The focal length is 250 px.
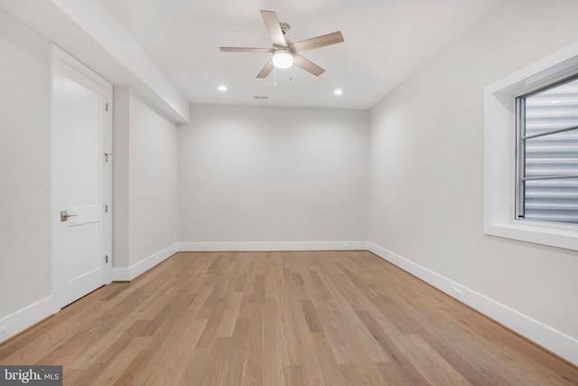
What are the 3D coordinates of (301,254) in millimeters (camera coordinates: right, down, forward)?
(237, 1192, 4906)

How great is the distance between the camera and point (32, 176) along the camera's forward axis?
2168mm

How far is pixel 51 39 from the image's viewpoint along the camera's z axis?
2305mm

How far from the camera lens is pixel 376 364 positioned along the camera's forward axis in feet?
5.52

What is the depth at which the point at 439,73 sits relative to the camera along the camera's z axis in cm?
308

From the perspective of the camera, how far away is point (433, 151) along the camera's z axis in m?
3.21

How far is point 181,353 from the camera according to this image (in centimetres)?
180

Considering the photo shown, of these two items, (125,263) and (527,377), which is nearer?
(527,377)

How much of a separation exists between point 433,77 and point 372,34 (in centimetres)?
103

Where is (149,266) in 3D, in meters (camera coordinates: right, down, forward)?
(-2.14, 1.12, 3.88)

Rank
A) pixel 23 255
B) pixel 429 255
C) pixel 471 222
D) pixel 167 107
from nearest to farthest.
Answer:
pixel 23 255 → pixel 471 222 → pixel 429 255 → pixel 167 107

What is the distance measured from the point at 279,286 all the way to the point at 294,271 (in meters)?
0.65

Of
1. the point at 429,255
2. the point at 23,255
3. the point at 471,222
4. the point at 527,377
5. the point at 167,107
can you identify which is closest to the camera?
the point at 527,377

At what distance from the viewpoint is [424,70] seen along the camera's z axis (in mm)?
3377

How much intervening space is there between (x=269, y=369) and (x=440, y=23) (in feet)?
11.4

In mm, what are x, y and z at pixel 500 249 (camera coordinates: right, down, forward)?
(1911, 513, 2281)

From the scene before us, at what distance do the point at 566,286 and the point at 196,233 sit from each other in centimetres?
506

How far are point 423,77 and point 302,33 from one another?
1.81m

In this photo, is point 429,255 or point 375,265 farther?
point 375,265

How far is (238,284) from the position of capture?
10.6ft

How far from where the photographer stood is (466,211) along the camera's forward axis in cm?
268

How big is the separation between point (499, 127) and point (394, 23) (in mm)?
1454

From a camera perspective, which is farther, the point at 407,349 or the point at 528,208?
the point at 528,208
